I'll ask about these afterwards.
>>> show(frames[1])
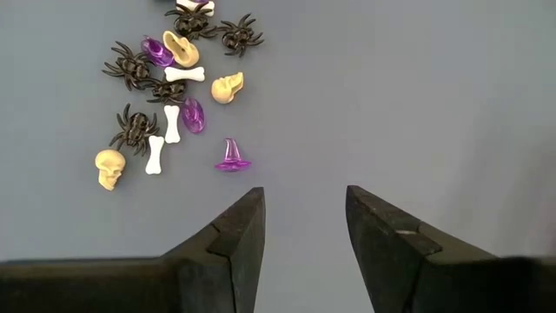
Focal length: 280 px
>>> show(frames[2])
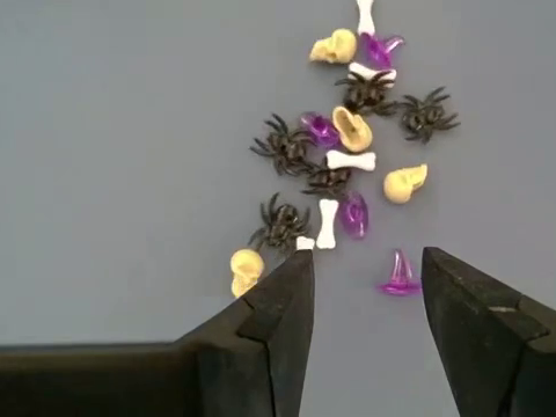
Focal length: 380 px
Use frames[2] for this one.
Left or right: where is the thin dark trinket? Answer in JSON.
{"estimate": "right"}
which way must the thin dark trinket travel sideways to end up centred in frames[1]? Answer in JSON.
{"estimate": "right"}
